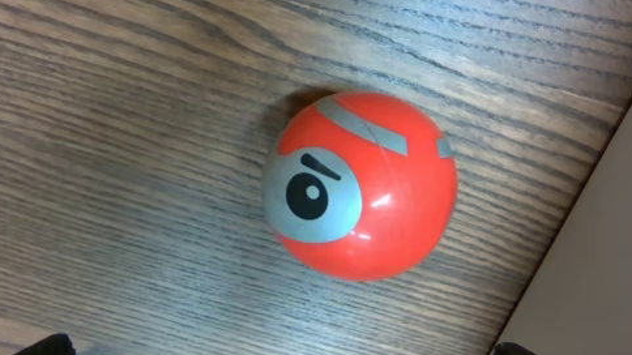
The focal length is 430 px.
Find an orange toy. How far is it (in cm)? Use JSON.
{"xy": [359, 175], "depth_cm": 10.7}
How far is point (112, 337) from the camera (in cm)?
19.6
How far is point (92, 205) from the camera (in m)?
0.171
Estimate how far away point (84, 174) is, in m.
0.167
